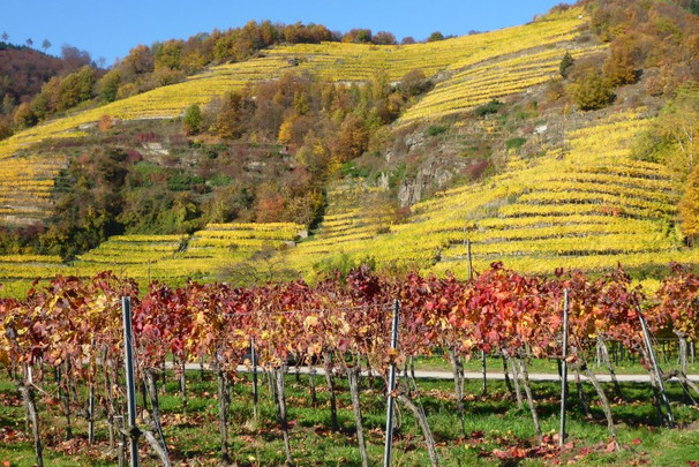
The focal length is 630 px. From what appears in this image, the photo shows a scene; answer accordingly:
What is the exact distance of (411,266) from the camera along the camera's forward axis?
3802 cm

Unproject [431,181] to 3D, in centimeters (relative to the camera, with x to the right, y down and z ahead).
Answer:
(791, -497, 6075)

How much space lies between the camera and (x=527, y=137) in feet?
196

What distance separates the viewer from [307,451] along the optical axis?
37.4 ft

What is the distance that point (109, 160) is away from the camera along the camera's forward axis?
75.6 metres

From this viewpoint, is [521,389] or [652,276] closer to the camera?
[521,389]

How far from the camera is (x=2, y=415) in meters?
14.9

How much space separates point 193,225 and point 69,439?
5476 cm

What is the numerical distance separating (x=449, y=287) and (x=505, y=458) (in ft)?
14.8

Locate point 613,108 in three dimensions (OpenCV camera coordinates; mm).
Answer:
(24502, -11579, 58906)

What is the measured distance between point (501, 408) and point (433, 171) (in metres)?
47.4

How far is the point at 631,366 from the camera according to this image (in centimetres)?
2311

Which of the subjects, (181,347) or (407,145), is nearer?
(181,347)

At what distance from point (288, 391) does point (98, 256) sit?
4516cm

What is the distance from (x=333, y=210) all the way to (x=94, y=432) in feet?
182

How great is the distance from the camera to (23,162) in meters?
77.8

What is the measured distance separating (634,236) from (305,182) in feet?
137

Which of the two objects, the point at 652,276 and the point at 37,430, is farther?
the point at 652,276

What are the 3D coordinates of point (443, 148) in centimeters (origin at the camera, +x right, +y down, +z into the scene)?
(959, -870, 6463)

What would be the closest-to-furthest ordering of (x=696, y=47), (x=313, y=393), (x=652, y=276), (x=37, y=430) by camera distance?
(x=37, y=430), (x=313, y=393), (x=652, y=276), (x=696, y=47)

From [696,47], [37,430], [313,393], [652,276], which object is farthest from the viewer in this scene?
[696,47]

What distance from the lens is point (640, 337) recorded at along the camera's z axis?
559 inches

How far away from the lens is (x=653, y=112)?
54964 millimetres
